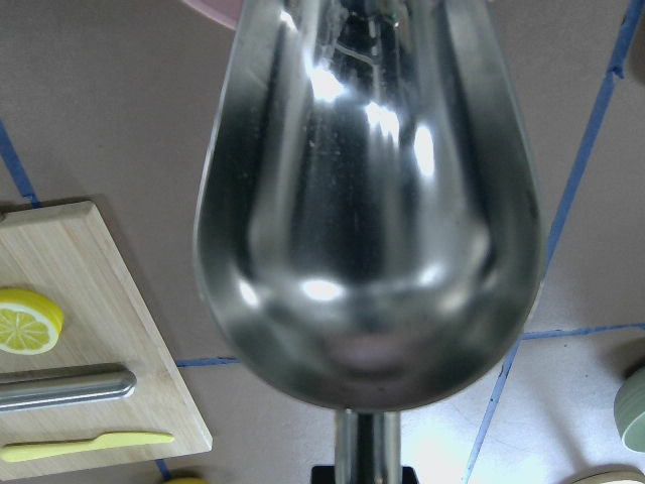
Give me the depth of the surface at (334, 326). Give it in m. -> 0.128
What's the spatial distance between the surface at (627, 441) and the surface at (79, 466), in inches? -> 24.0
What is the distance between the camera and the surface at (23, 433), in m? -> 0.468
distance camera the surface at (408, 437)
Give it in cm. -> 56.9
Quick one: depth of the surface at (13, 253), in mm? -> 332
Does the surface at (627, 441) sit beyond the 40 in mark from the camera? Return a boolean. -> false
